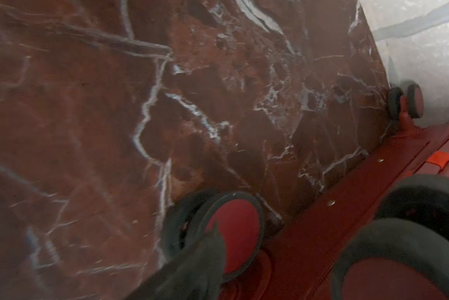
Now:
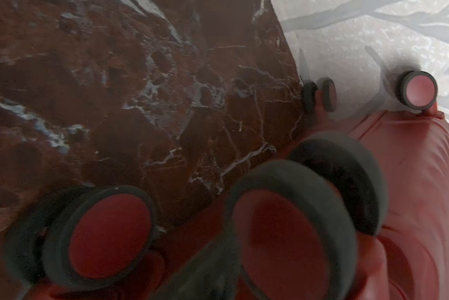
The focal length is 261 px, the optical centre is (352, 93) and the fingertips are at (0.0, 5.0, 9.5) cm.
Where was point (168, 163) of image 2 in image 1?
[283, 158]
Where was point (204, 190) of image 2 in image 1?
[309, 186]
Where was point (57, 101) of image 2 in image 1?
[214, 102]
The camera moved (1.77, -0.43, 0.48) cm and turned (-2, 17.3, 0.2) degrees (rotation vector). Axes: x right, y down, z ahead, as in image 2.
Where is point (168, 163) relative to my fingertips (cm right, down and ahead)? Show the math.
In image 1: (283, 158)
Lens distortion: small
Without the rotation = (283, 158) rotated by (2, -17.3, -0.2) degrees = (190, 157)
Shift in x = 190 - 168 = 22 px
Pixels from centre = 190 - 352 = -162 px
Depth = (focal length × move right - pixels from centre × move ahead) / shift = (261 × 1.77 - (-162) × 0.48) / 22 = (461.97 - (-77.76)) / 22 = 539.73 / 22 = 24.5 cm
Right of the camera ≈ -17.3 cm
Down from the camera ≈ 6.2 cm
Offset = (right, down, depth) - fingertips = (-17.3, 6.2, 24.5) - (0.0, 5.0, 9.5) = (-17.3, 1.2, 15.0) cm
Between the fingers? no
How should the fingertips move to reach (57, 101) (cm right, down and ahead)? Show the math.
In image 1: (214, 102)
Lens distortion: small
Without the rotation = (214, 102) rotated by (2, -17.3, -0.2) degrees = (90, 95)
Shift in x = 90 - 57 = 33 px
Pixels from centre = 90 - 352 = -262 px
Depth = (focal length × move right - pixels from centre × move ahead) / shift = (261 × 1.77 - (-262) × 0.48) / 33 = (461.97 - (-125.76)) / 33 = 587.73 / 33 = 17.8 cm
Right of the camera = (x - centre x) × depth / focal length = (57 - 352) × 17.8 / 261 = -20.1 cm
Down from the camera = (y - centre y) × depth / focal length = (101 - 93) × 17.8 / 261 = 0.5 cm
Offset = (right, down, depth) - fingertips = (-20.1, 0.5, 17.8) - (0.0, 5.0, 9.5) = (-20.1, -4.5, 8.3) cm
Between the fingers? no
